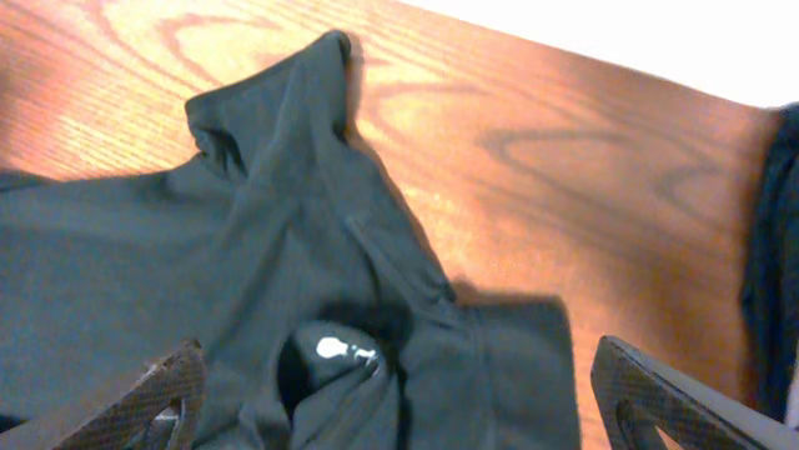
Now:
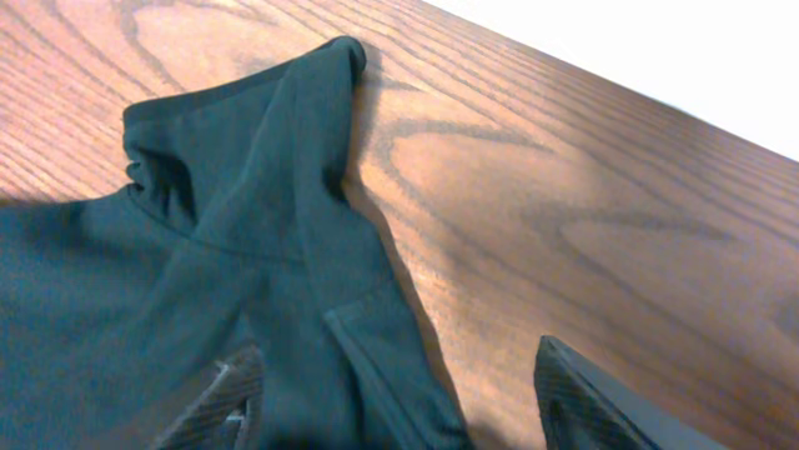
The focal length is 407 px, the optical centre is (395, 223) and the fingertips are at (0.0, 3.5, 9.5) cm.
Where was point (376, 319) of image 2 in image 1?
[380, 220]
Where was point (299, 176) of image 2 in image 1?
[315, 133]
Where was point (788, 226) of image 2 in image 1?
[662, 127]
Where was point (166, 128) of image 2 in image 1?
[216, 112]
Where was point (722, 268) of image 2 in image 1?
[618, 160]
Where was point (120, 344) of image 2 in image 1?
[208, 260]
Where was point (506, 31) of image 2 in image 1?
[450, 12]
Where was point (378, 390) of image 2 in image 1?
[386, 265]
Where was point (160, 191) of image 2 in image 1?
[220, 155]
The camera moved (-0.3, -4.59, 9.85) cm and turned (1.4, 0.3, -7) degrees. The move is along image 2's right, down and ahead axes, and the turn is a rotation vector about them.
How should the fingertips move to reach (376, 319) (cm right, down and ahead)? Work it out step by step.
Same point in image 1: (380, 220)
Lens distortion: small
Corrected for the turn = (380, 220) rotated by (-1.4, -0.3, 7) degrees = (378, 228)
Shift in y = 228 − 319 = -91 px
Pixels from centre = 228 − 223 = 5 px
Depth = (focal length × move down − pixels from centre × move ahead) / shift = (407 × (-4.59) − 5 × 9.85) / (-91) = (-1868.13 − 49.25) / (-91) = -1917.38 / (-91) = 21.1 cm
Right of the camera = (x − centre x) × depth / focal length = (376 − 395) × 21.1 / 407 = -1.0 cm
Down from the camera = (y − centre y) × depth / focal length = (319 − 223) × 21.1 / 407 = 5.0 cm
Offset = (right, down, depth) − fingertips = (-1.0, 5.0, 21.1) − (0.0, 3.5, 9.5) = (-1.0, 1.5, 11.6) cm
Between the fingers? no
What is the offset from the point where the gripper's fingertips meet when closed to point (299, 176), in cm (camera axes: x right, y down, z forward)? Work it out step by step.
Same point in image 1: (315, 133)
Lens distortion: small
Corrected for the turn = (315, 133) rotated by (-1.4, -0.3, 7) degrees = (324, 134)
Shift in y = 134 − 176 = -42 px
Pixels from centre = 134 − 223 = -89 px
Depth = (focal length × move down − pixels from centre × move ahead) / shift = (407 × (-4.59) − (-89) × 9.85) / (-42) = (-1868.13 − (-876.65)) / (-42) = -991.48 / (-42) = 23.6 cm
Right of the camera = (x − centre x) × depth / focal length = (299 − 395) × 23.6 / 407 = -5.6 cm
Down from the camera = (y − centre y) × depth / focal length = (176 − 223) × 23.6 / 407 = -2.7 cm
Offset = (right, down, depth) − fingertips = (-5.6, -2.7, 23.6) − (0.0, 3.5, 9.5) = (-5.6, -6.2, 14.1) cm
Between the fingers? no
